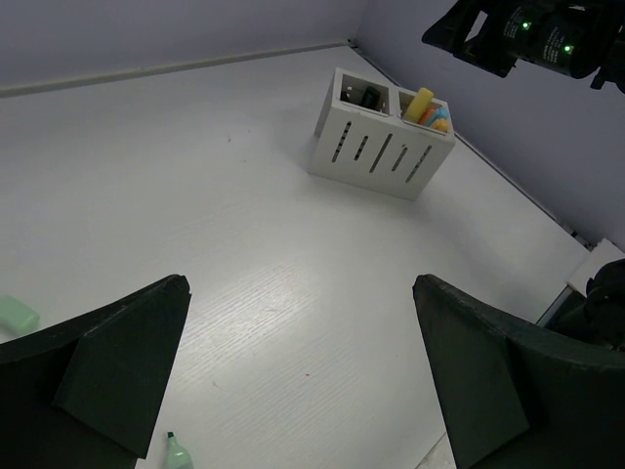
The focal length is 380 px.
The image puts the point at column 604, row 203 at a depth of 0.710 m.
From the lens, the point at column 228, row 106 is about 0.655 m away.
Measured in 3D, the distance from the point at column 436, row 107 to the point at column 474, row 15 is 0.234 m.
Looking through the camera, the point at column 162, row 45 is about 0.669 m away.
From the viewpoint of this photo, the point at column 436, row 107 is 0.602 m away.
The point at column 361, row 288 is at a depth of 0.506 m.
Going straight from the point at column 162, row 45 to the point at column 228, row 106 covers 0.165 m.
